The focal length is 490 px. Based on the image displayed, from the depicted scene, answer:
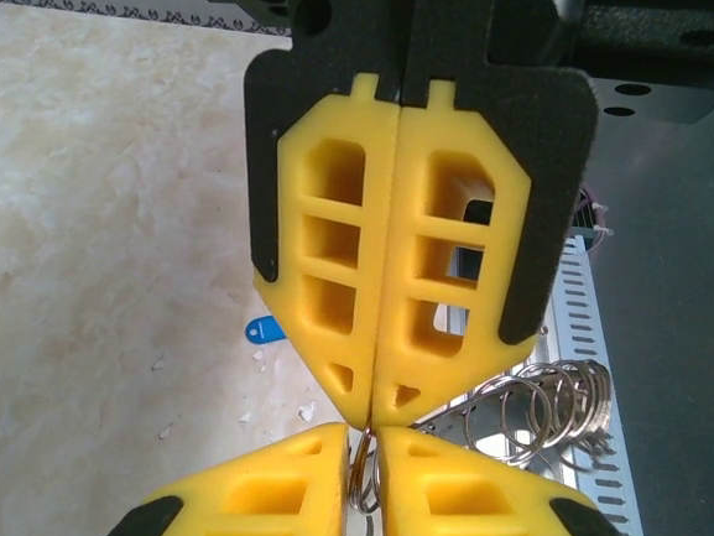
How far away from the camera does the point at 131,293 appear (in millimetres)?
392

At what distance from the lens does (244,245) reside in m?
0.425

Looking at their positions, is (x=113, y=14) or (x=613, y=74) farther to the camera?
(x=113, y=14)

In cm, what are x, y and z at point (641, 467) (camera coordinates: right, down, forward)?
(20.2, 14.1, 33.8)

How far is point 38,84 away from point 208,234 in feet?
0.952

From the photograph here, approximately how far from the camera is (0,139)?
478 millimetres

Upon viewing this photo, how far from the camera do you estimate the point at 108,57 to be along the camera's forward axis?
56.1 cm

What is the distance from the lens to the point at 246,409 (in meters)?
0.346

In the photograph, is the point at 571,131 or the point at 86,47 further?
the point at 86,47

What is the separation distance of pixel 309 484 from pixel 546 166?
55 mm

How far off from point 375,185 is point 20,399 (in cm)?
37.3

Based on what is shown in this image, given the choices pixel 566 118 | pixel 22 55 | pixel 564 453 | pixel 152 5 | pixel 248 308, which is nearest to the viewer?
pixel 566 118

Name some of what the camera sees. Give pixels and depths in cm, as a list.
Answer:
- perforated metal rail (582,316): 40.5 cm
- blue-capped key (264,331): 37.8 cm

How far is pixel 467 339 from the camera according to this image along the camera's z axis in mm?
78

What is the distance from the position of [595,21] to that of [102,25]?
674 mm

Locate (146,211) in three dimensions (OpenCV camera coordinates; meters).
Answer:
(-0.189, -0.051, 0.439)

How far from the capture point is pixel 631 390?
370mm

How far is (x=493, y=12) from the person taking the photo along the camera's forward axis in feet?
0.198
